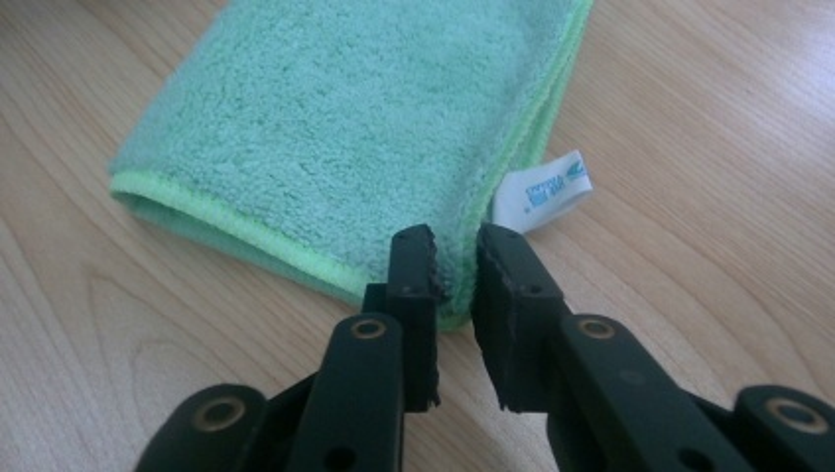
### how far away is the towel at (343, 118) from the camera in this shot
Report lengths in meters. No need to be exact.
Approx. 0.14 m

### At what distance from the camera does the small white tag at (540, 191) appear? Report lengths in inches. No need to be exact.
Approx. 4 in

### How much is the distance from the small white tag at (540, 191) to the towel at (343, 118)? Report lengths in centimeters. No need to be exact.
Approx. 7 cm

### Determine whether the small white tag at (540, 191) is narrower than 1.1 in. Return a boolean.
True

